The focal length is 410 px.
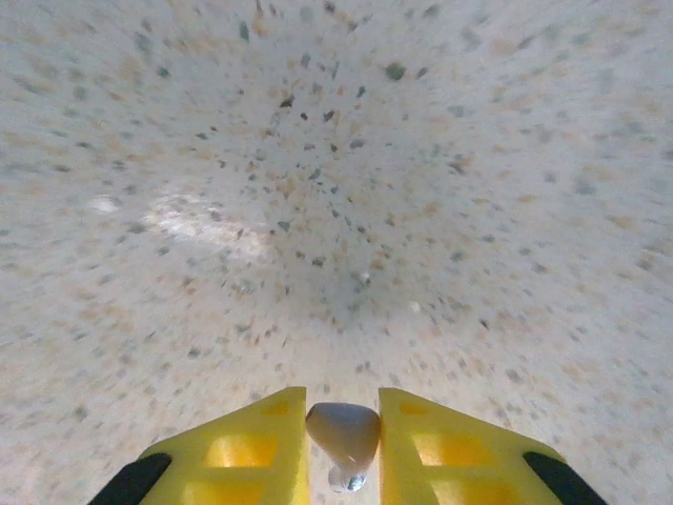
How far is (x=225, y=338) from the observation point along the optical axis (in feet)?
0.378

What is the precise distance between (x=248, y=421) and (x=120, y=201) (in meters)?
0.061

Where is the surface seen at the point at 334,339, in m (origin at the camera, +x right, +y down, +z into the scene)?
(-0.001, 0.023, 0.114)

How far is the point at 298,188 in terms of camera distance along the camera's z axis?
0.095m

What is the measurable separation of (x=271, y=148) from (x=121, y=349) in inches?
2.97

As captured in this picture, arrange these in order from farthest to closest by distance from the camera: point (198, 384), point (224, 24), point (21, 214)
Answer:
point (198, 384) > point (21, 214) > point (224, 24)

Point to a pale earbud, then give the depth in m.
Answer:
(344, 433), 0.086 m

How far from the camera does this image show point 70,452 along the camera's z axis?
141 millimetres

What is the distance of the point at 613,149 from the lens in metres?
0.088

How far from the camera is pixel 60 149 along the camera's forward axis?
9.3 centimetres

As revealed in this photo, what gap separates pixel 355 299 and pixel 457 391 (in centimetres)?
4.4

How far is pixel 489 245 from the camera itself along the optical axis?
0.099 metres

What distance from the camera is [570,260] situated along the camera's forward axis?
10.0 cm

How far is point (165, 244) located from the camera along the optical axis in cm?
10.3

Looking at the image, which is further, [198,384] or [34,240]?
[198,384]

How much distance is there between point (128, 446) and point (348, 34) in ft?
0.468

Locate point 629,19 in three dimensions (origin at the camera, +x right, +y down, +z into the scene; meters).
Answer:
(0.055, -0.045, 0.077)

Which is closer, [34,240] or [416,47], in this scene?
[416,47]
